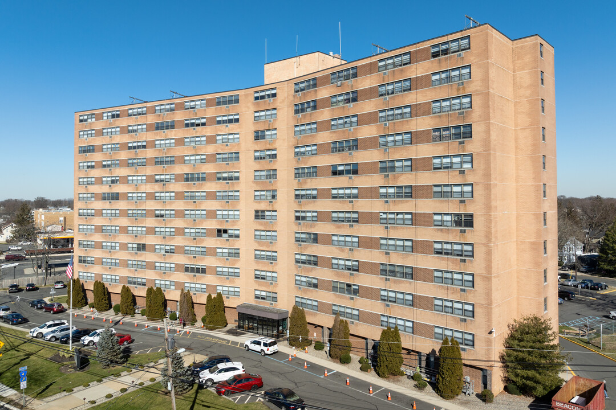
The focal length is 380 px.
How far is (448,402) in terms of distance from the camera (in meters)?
32.6

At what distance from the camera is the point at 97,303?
6225 cm

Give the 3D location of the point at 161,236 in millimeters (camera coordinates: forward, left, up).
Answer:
(59500, 23149, -4919)

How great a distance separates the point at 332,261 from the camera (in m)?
45.2

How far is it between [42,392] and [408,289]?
35.8 m

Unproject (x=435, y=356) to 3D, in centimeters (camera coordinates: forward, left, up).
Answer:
(3594, -1218, -1447)

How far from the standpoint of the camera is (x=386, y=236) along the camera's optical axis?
4041cm

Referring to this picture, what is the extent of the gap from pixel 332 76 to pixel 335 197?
14984mm

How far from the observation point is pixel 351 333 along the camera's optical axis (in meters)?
43.0

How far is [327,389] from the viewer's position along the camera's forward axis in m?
34.7

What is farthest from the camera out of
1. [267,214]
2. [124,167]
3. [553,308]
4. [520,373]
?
[124,167]

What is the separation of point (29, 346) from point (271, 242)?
3246 centimetres

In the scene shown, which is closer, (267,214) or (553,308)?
(553,308)

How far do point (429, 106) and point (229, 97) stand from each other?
30328 millimetres

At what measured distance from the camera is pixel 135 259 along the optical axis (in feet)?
202

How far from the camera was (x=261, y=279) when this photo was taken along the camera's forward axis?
5188cm

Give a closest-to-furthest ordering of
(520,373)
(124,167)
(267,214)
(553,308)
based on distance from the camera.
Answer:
(520,373), (553,308), (267,214), (124,167)

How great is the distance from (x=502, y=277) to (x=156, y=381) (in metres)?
34.4

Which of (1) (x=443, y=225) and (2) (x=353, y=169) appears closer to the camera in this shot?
(1) (x=443, y=225)

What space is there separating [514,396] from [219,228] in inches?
1603

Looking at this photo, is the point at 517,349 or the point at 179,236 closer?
the point at 517,349

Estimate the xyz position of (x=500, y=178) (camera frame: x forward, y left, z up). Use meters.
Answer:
(34.97, -17.90, 2.47)

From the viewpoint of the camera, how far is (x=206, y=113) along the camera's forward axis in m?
57.2
